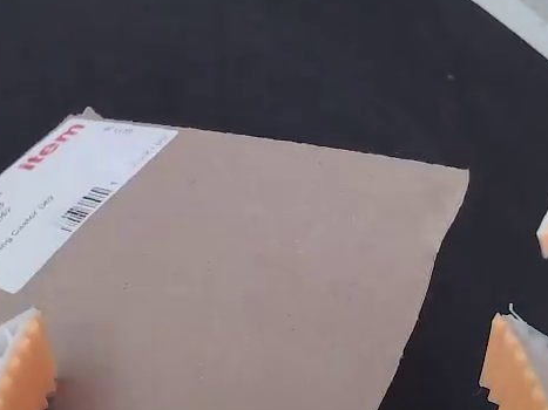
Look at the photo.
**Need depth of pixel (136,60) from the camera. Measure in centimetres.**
Approximately 36.6 centimetres.

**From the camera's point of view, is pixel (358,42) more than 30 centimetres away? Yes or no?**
yes

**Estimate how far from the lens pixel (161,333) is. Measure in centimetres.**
The depth is 15.4 centimetres.

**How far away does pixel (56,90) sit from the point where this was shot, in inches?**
Its depth is about 13.0 inches.

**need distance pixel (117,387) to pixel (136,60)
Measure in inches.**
The distance is about 10.3 inches.

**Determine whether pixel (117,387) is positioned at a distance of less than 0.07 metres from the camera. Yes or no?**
no

